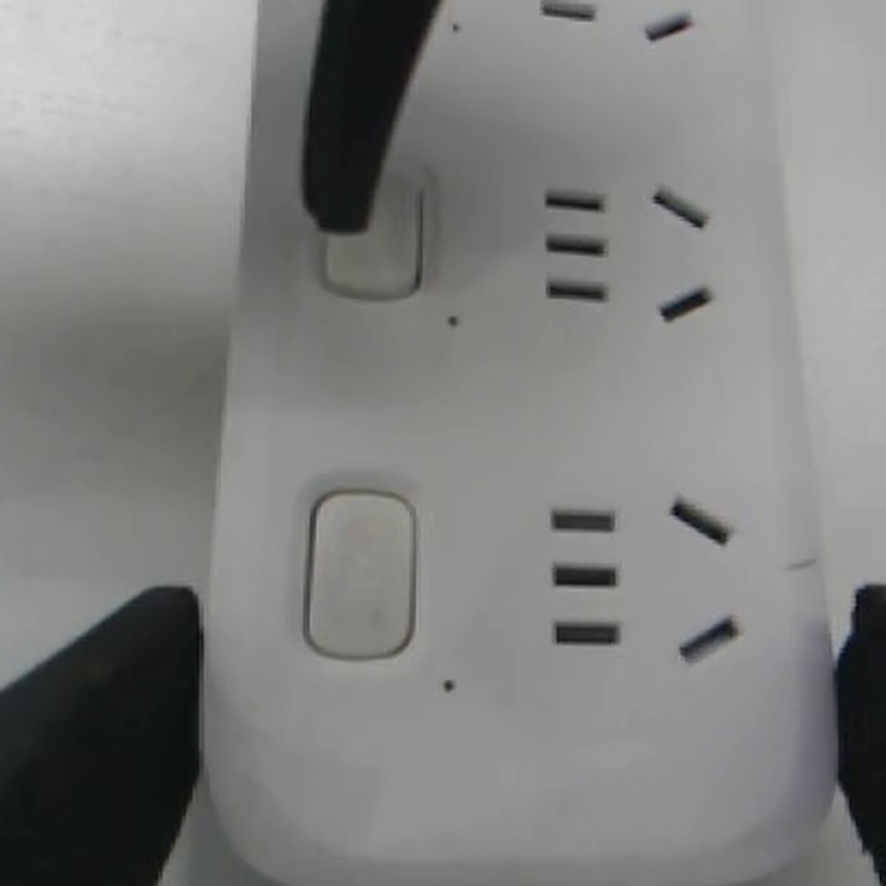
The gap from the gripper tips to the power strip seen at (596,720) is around 0.007 metres.
